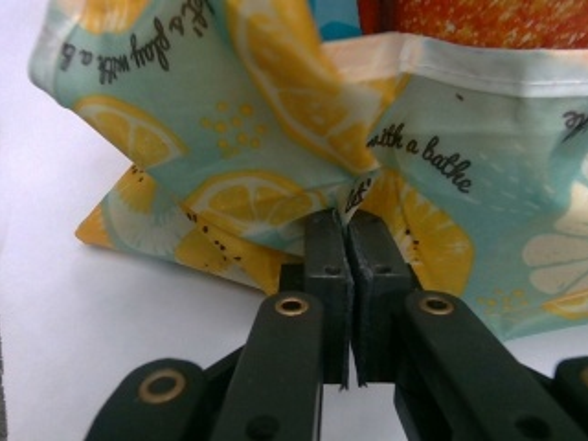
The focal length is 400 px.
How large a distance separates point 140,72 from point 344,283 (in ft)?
0.193

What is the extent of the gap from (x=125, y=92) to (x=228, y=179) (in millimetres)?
35

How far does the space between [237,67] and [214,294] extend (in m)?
0.078

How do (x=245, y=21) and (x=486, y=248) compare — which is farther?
(x=486, y=248)

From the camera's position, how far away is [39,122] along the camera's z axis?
176 mm

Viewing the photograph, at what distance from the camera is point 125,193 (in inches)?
5.38

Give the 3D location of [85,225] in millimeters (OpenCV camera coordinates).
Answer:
(-74, 2, 142)

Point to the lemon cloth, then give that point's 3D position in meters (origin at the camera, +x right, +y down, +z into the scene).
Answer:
[278, 111], at (-0.004, -0.026, 0.095)

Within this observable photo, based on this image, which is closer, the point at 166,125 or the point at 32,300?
the point at 166,125

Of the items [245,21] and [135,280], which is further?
[135,280]

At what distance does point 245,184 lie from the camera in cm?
10.8

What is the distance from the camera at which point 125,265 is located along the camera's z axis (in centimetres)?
14.3

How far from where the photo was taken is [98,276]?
5.54 inches

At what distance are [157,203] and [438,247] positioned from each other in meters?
0.089

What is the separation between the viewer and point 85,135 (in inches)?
6.78

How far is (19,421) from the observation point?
4.65 inches

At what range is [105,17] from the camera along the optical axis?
8.1 cm

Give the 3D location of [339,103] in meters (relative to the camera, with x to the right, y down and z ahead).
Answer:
(0.010, -0.026, 0.090)
